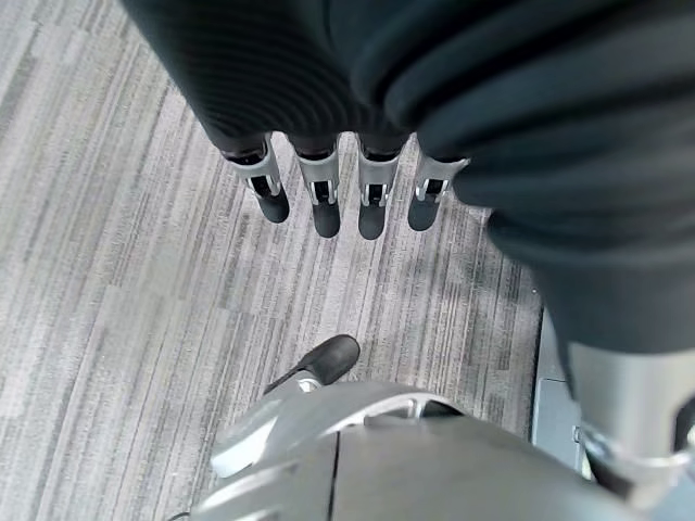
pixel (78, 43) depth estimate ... 0.590 metres
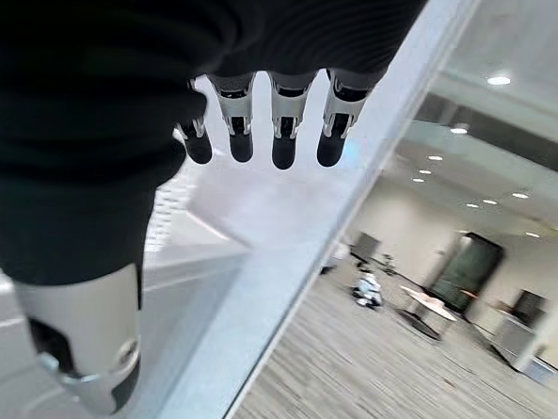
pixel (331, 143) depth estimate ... 0.151 metres
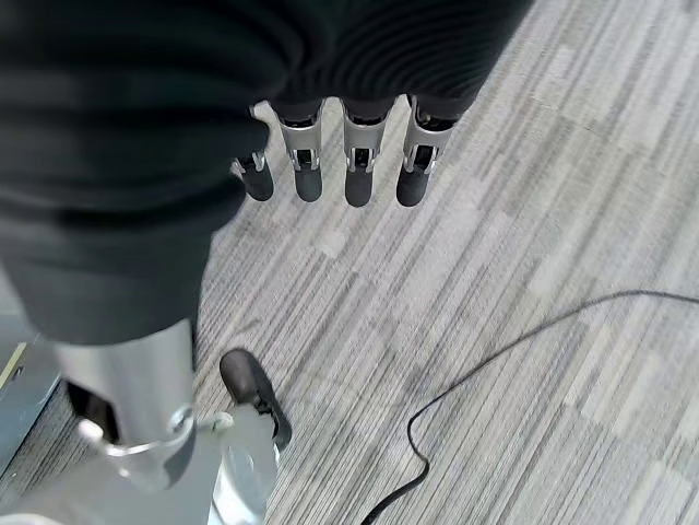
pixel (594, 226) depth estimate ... 0.621 metres
